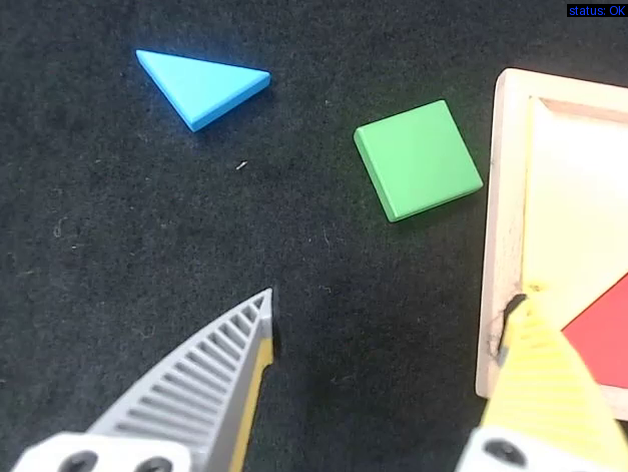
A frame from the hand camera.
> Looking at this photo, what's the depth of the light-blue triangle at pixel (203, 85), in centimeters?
Around 16.0 cm.
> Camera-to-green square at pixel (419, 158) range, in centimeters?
Around 16.2 cm.
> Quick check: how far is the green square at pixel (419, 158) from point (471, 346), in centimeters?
Around 6.7 cm.
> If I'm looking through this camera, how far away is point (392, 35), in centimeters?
Around 17.9 cm.
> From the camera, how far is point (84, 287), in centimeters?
Around 14.8 cm.
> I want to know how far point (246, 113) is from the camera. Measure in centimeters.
Around 16.6 cm.
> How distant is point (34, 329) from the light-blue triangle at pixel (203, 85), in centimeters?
Around 9.8 cm.
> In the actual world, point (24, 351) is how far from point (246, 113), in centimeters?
Around 10.8 cm.
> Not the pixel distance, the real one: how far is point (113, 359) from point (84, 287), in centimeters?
Around 2.6 cm.
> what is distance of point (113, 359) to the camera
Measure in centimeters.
Around 14.4 cm.
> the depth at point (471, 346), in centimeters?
Around 15.7 cm.
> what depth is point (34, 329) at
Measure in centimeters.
Around 14.4 cm.
